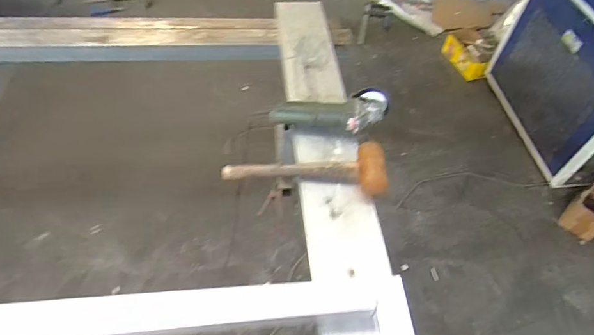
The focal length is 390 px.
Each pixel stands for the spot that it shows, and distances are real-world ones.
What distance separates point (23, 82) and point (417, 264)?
1.61 meters

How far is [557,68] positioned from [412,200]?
2.398 ft

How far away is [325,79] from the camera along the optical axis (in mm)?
1023

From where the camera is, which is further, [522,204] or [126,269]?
[522,204]

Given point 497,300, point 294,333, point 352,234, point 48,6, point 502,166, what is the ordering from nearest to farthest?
point 352,234, point 294,333, point 497,300, point 502,166, point 48,6

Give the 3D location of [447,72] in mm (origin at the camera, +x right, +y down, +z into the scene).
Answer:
(720, -455, 1846)

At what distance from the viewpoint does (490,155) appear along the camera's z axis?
1799 millimetres

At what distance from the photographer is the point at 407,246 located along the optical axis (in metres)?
1.40

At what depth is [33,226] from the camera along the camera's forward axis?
4.625 feet

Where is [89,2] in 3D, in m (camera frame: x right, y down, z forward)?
(-1.092, -0.868, 2.128)

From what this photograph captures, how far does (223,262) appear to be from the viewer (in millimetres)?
1280

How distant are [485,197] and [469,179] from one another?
3.91 inches

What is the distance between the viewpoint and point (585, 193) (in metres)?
1.49

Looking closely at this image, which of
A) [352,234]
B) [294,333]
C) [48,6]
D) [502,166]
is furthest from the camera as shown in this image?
[48,6]

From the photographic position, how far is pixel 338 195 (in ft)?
2.72

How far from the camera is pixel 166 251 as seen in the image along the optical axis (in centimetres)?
135.2

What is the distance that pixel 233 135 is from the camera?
1.69 m

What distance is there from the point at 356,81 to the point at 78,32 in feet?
4.27

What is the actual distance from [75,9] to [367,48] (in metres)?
1.57

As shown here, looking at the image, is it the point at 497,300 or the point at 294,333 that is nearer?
the point at 294,333

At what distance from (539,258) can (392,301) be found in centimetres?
105.7

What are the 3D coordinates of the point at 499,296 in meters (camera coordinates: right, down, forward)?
(0.698, 0.445, 1.319)

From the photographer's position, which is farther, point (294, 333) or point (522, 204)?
point (522, 204)
